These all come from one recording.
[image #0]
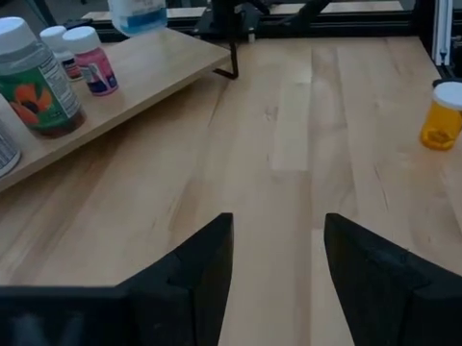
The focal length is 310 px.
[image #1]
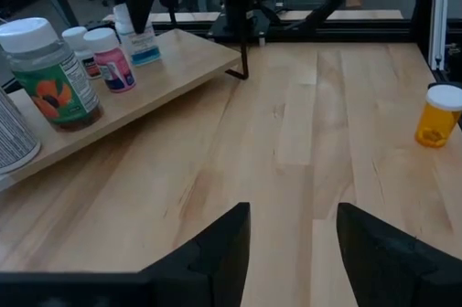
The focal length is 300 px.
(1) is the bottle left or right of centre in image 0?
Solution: left
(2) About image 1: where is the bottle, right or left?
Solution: left
